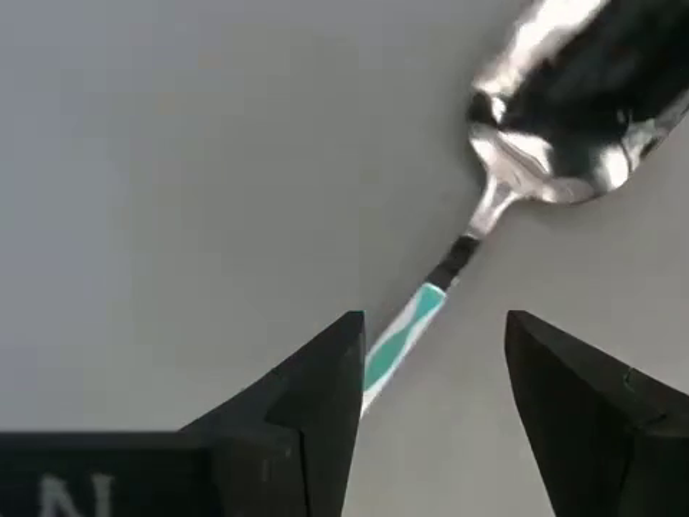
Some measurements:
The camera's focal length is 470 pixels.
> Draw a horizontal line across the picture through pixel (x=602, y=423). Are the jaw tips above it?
yes
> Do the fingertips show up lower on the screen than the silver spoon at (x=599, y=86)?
yes
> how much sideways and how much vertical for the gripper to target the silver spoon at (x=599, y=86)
right by 1.3 in / up by 2.1 in
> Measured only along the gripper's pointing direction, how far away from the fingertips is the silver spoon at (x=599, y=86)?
approximately 0.5 in
